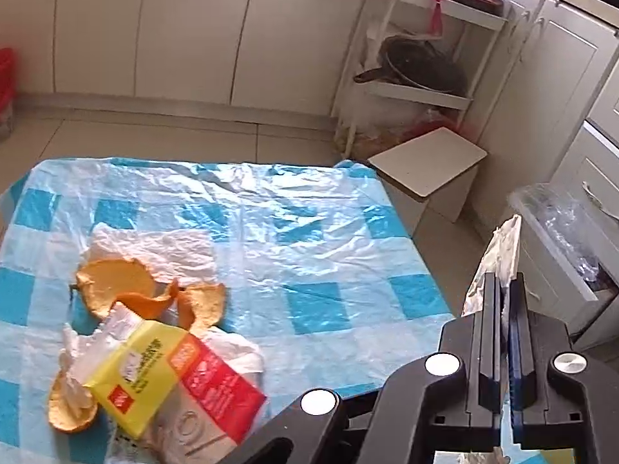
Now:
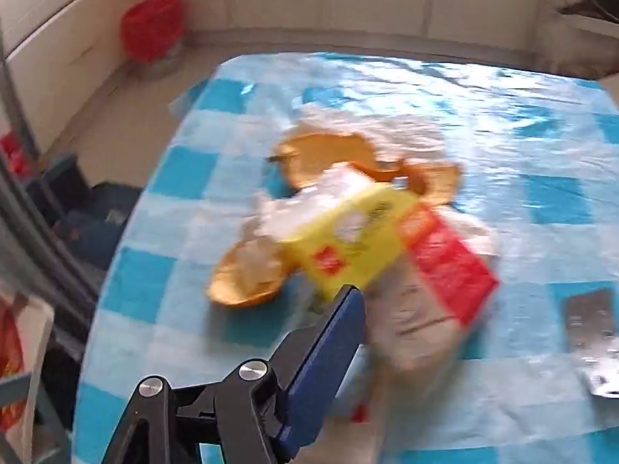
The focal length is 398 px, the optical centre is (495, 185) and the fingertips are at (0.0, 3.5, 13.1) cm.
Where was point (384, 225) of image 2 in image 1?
[158, 361]
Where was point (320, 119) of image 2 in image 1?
[109, 241]
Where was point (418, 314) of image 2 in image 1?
[198, 436]
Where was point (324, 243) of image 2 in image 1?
[115, 383]
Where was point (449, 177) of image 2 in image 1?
[216, 297]
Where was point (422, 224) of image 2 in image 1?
[189, 356]
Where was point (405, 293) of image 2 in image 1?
[185, 419]
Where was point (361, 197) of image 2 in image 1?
[136, 338]
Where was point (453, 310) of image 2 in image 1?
[224, 429]
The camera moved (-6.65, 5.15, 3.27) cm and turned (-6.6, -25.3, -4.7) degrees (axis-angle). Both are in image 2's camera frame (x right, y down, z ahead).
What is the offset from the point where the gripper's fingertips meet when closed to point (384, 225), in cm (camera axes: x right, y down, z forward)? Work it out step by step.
Match in image 1: (158, 361)
Lens distortion: too large to triangulate
Estimated depth ≈ 22.1 cm
Right of the camera ≈ -6.4 cm
Down from the camera ≈ 2.3 cm
From the fingertips = (right, down, depth) - fingertips = (-6.4, 2.3, 22.1) - (0.0, 3.5, 13.1) = (-6.4, -1.2, 9.0) cm
Between the fingers? no
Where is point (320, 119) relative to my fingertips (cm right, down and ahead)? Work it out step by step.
Match in image 1: (109, 241)
Lens distortion: too large to triangulate
Estimated depth ≈ 32.4 cm
Right of the camera ≈ -15.5 cm
Down from the camera ≈ -5.8 cm
From the fingertips = (right, down, depth) - fingertips = (-15.5, -5.8, 32.4) - (0.0, 3.5, 13.1) = (-15.5, -9.3, 19.3) cm
Between the fingers? no
